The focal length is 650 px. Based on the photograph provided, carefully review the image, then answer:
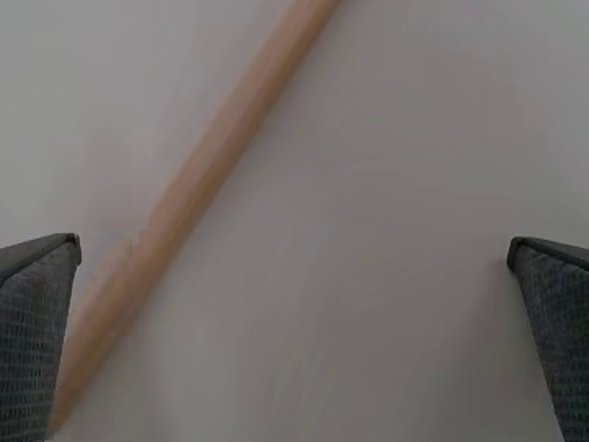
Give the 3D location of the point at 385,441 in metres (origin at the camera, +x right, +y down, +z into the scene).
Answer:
(0.014, 0.034, 0.101)

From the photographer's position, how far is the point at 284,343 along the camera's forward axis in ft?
0.348

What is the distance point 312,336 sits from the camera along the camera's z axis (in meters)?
0.107

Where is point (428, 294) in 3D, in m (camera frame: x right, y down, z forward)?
(0.022, 0.012, 0.109)

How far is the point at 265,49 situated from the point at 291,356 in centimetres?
6.0

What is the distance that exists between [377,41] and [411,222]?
0.124 ft

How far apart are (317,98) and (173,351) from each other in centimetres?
5.3

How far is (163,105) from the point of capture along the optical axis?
12.2cm

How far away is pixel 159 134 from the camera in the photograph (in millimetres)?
120

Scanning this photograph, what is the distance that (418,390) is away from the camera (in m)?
0.104

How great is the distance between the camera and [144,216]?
0.113 meters

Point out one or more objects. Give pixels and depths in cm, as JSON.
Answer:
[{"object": "stick", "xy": [253, 92], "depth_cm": 12.2}]

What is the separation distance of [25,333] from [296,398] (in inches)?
1.79

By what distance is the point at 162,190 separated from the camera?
0.115 m

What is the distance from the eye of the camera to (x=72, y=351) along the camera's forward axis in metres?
0.106
